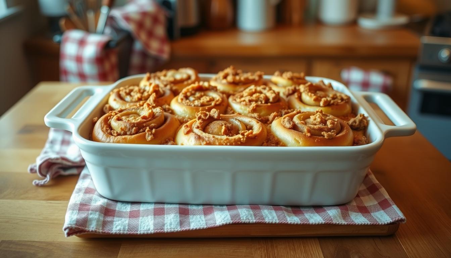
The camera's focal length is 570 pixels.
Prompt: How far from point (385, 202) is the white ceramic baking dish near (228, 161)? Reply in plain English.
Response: It comes to 6.6 inches.

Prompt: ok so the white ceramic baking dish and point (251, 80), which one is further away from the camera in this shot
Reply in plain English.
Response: Point (251, 80) is the farther one.

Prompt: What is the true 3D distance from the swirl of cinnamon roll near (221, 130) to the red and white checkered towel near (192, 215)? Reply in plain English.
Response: That's roughly 3.5 inches.

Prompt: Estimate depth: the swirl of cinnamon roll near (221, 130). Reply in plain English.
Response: 22.2 inches from the camera.

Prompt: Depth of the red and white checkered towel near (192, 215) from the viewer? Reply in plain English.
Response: About 21.9 inches.

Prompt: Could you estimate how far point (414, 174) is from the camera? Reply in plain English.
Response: I'd estimate 25.3 inches.

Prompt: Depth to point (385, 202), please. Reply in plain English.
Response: I'd estimate 22.5 inches.

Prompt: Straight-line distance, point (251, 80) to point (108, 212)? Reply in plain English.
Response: That's roughly 10.1 inches.

